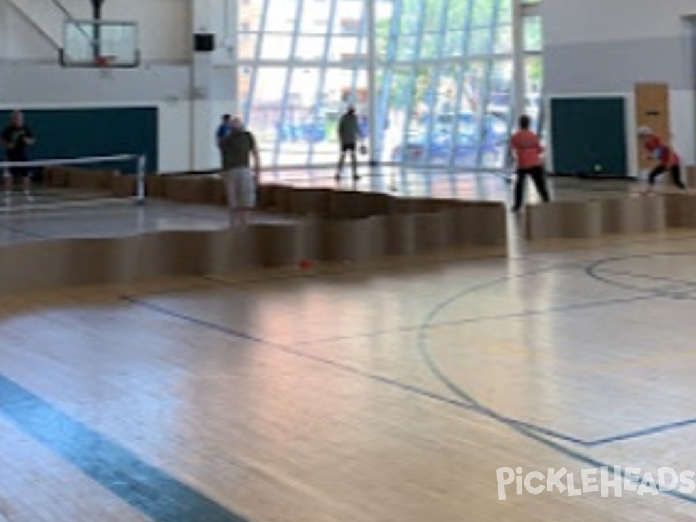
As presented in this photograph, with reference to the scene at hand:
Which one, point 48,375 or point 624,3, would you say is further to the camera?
point 624,3

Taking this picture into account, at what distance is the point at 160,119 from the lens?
28.0 meters

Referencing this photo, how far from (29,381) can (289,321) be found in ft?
8.13

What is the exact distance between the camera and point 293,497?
4401 millimetres

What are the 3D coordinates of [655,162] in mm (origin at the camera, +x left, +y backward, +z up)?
(-6058, -21662, 1945)

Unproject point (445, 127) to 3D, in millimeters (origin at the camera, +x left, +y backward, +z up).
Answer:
(-2747, -31072, 3771)

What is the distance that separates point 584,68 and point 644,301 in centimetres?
1699

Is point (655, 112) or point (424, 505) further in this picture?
point (655, 112)

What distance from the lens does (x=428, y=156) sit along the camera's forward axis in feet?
104

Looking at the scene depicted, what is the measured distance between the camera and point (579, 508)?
419 centimetres

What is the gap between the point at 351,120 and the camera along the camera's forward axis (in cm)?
2497

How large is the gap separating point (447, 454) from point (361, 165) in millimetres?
26197

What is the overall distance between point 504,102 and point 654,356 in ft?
73.6

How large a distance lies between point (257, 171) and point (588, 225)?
14.5 feet

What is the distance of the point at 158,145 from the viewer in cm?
2796

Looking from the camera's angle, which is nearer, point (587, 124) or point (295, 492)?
point (295, 492)

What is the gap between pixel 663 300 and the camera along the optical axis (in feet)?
30.0

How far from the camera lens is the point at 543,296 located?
9507 mm

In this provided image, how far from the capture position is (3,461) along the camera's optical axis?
4.98 meters

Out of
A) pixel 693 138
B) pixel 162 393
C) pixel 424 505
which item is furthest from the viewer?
pixel 693 138

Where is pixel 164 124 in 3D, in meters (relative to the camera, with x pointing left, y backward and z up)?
(4.71, -28.07, 3.50)

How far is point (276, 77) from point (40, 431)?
26978 mm

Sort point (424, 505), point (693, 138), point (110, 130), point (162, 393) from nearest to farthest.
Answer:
point (424, 505) → point (162, 393) → point (693, 138) → point (110, 130)
